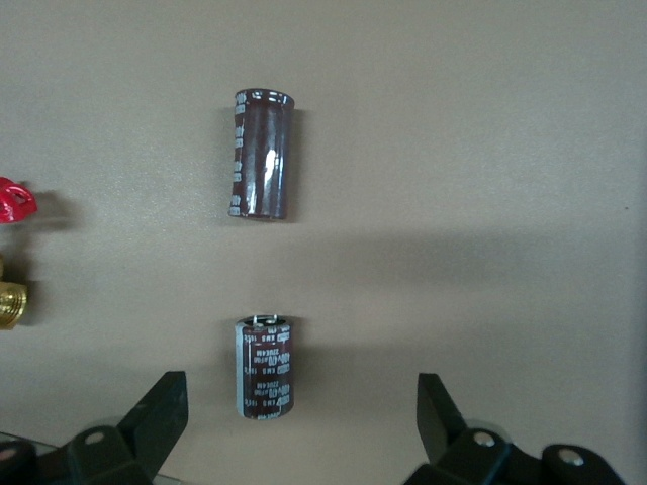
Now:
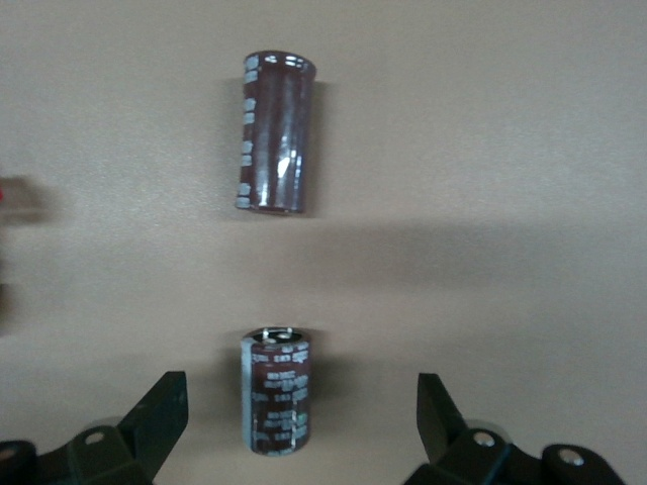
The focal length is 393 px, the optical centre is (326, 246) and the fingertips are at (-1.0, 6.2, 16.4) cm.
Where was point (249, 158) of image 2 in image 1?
[239, 175]
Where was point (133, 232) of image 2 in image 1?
[144, 237]
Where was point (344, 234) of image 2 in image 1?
[321, 237]
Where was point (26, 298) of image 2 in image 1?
[55, 292]
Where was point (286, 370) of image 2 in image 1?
[271, 348]
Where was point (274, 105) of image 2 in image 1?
[259, 132]
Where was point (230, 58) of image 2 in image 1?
[224, 90]
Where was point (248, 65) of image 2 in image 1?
[238, 99]
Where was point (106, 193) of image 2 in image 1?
[122, 204]
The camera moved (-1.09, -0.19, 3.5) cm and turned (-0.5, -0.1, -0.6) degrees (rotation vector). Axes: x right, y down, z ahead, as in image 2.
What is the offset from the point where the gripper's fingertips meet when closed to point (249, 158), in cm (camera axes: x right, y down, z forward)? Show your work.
Match in image 1: (239, 175)
Lens distortion: small
Corrected for the turn = (239, 175) rotated by (0.5, 0.1, 0.6) degrees = (240, 171)
Parallax in y = 171 - 158 = 13 px
Pixels from centre = 171 - 246 = -75 px
Depth = (focal length · move down - pixels from centre · move ahead) / parallax = (393 · (-0.19) - (-75) · 3.5) / 13 = (-74.67 - (-262.5)) / 13 = 187.83 / 13 = 14.4 cm
Right of the camera = (x - centre x) · depth / focal length = (249 - 326) · 14.4 / 393 = -2.8 cm
Down from the camera = (y - centre y) · depth / focal length = (158 - 246) · 14.4 / 393 = -3.2 cm
From the fingertips = (right, down, depth) - fingertips = (-2.8, -3.2, 14.4) - (-1.0, 6.2, 16.4) = (-1.8, -9.4, -2.0) cm
Between the fingers? no
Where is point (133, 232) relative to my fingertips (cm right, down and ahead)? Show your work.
Match in image 1: (144, 237)
Lens distortion: small
Corrected for the turn = (144, 237) rotated by (0.5, 0.1, 0.6) degrees = (145, 232)
Parallax in x = 145 - 133 = 12 px
Pixels from centre = 145 - 326 = -181 px
Depth = (focal length · move right - pixels from centre · move ahead) / parallax = (393 · (-1.09) - (-181) · 3.5) / 12 = (-428.37 - (-633.5)) / 12 = 205.13 / 12 = 17.1 cm
Right of the camera = (x - centre x) · depth / focal length = (133 - 326) · 17.1 / 393 = -8.4 cm
Down from the camera = (y - centre y) · depth / focal length = (232 - 246) · 17.1 / 393 = -0.6 cm
From the fingertips = (right, down, depth) - fingertips = (-8.4, -0.6, 17.1) - (-1.0, 6.2, 16.4) = (-7.4, -6.8, 0.7) cm
Between the fingers? no
